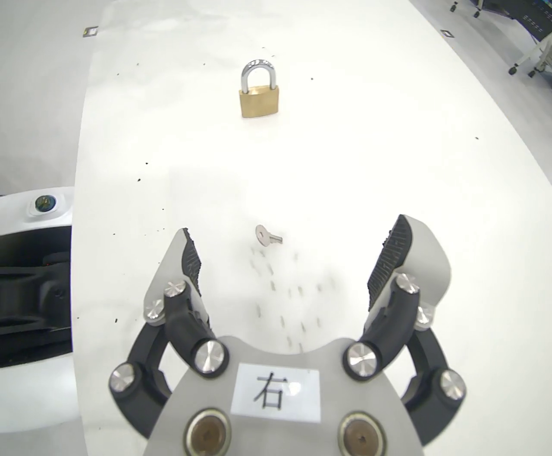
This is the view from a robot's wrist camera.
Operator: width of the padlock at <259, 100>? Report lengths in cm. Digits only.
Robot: 4.1
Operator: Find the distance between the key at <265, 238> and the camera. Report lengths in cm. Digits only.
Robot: 19.1
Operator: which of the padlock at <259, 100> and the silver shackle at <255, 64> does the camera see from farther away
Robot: padlock
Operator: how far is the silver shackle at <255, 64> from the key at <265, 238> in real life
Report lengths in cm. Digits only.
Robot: 16.7
